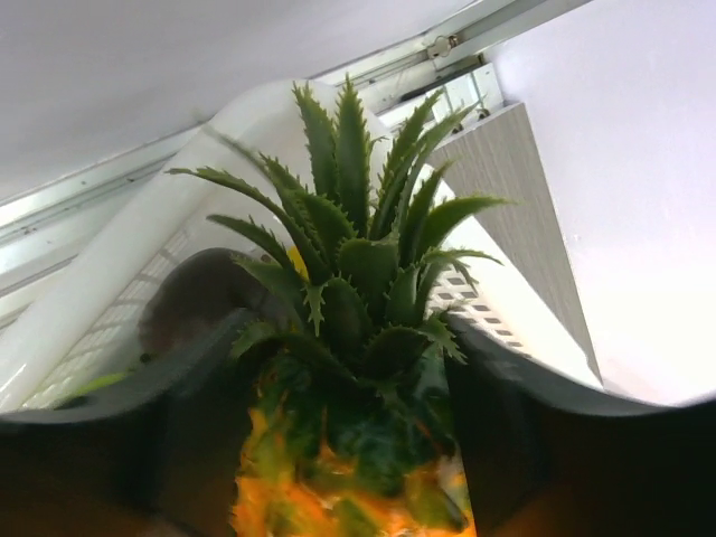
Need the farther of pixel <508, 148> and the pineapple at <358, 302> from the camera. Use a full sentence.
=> In terms of distance to the camera, between pixel <508, 148> and the pineapple at <358, 302> the larger belongs to pixel <508, 148>.
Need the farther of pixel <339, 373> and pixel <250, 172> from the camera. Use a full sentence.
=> In terms of distance to the camera, between pixel <339, 373> and pixel <250, 172> the larger belongs to pixel <250, 172>.
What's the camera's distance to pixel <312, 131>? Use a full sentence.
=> The photo places pixel <312, 131> at a depth of 4.1in.
